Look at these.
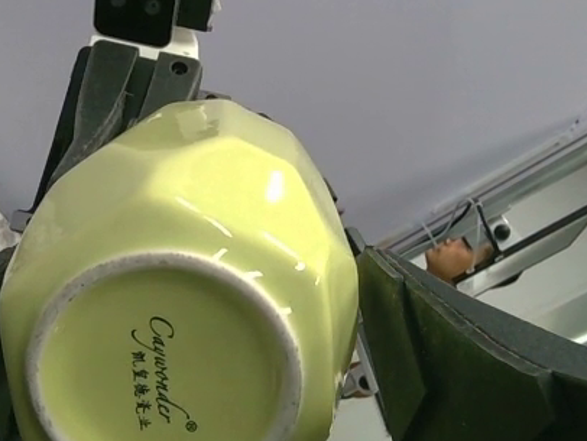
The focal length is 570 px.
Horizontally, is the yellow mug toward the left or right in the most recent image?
Left

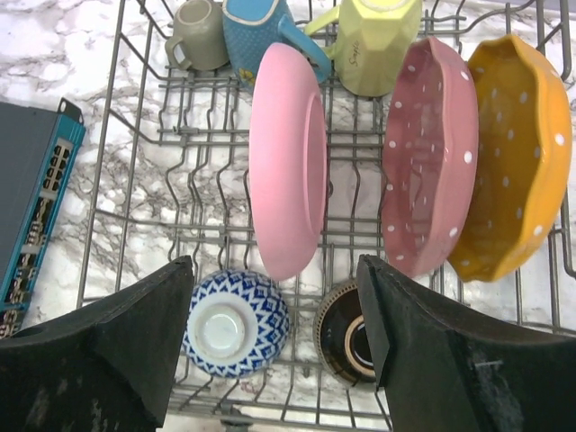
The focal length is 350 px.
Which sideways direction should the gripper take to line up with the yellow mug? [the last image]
Right

